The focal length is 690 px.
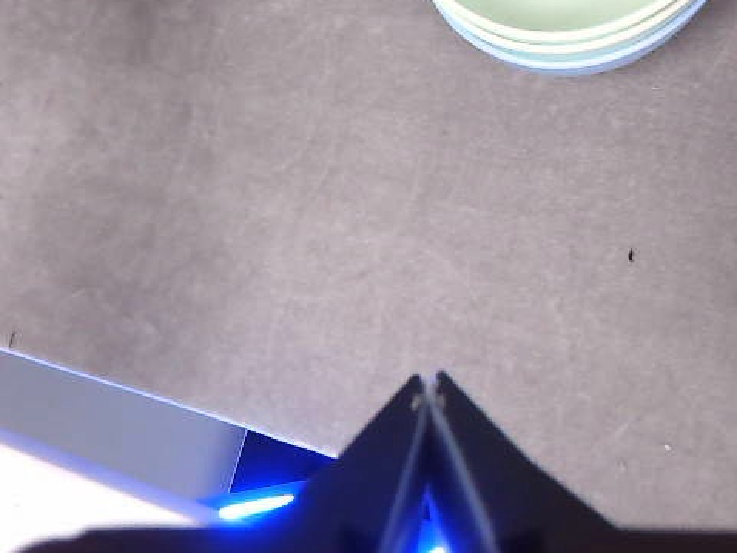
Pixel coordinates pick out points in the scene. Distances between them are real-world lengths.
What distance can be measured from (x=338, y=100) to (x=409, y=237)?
8.5 centimetres

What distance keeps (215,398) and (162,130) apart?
15.4 cm

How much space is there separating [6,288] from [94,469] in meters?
0.120

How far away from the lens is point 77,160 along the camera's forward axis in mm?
424

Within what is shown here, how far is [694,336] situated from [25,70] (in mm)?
411

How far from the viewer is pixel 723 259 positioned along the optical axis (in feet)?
0.980

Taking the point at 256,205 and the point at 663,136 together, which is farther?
the point at 256,205

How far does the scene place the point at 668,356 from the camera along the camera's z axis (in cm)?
30.3

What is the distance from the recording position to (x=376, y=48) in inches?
14.40

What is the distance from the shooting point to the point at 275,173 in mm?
379

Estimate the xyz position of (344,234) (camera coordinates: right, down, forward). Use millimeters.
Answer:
(-12, -22, 363)

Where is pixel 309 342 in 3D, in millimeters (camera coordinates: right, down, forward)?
(-30, 34, 365)

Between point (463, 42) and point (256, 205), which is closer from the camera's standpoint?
point (463, 42)

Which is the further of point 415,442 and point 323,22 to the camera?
point 323,22

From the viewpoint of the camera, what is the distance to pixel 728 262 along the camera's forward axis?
298mm

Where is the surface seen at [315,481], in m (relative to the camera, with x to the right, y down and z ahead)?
(-0.007, 0.026, 0.092)

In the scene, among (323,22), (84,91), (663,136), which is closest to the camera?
(663,136)

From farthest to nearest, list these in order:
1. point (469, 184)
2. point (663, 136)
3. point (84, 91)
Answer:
point (84, 91), point (469, 184), point (663, 136)

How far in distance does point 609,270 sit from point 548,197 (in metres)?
0.045

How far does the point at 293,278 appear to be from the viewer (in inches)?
14.59

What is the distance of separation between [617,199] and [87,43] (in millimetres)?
322

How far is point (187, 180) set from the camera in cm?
39.7

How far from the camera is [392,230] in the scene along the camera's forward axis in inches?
13.95
